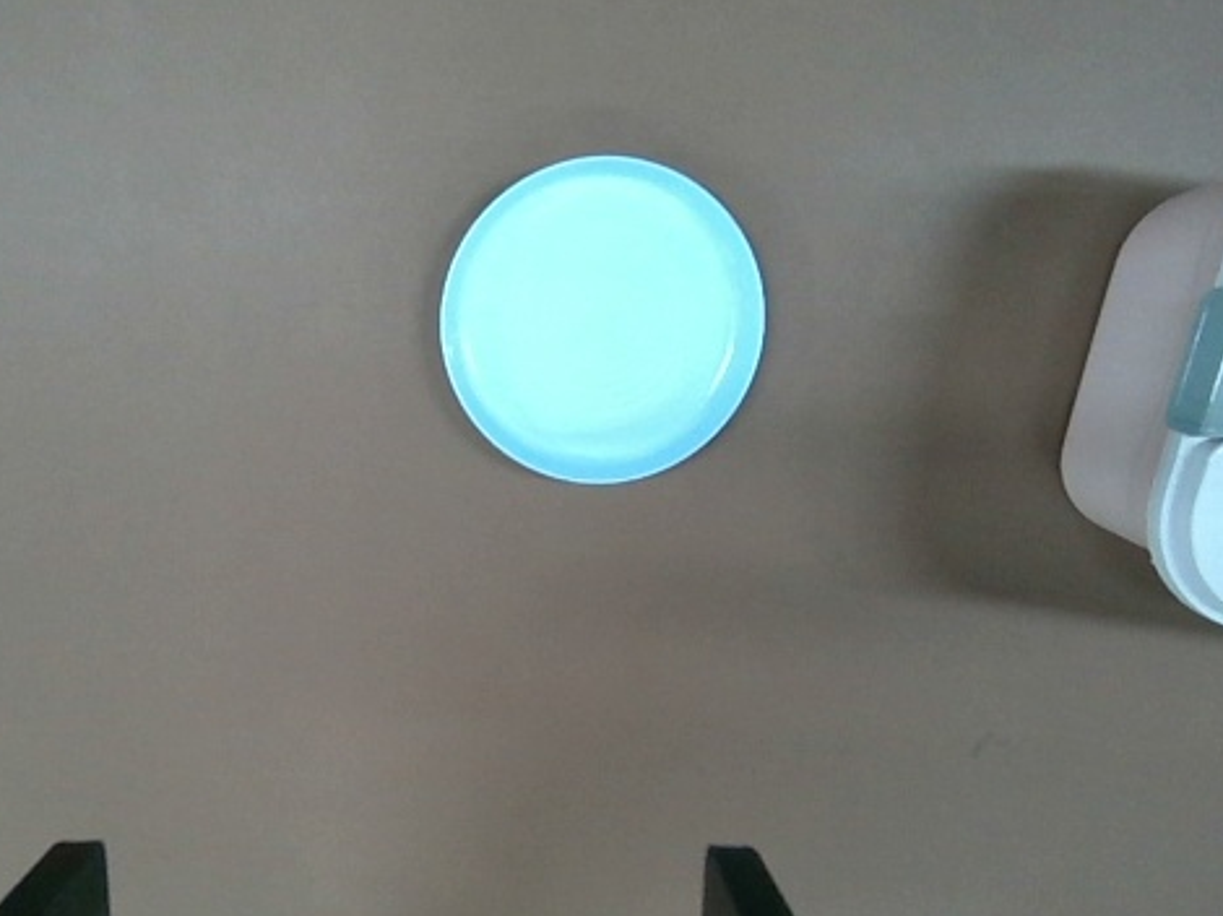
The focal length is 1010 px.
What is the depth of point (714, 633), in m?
0.640
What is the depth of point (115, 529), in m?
0.638
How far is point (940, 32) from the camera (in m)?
0.557
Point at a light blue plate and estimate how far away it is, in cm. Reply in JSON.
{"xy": [602, 326], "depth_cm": 59.2}
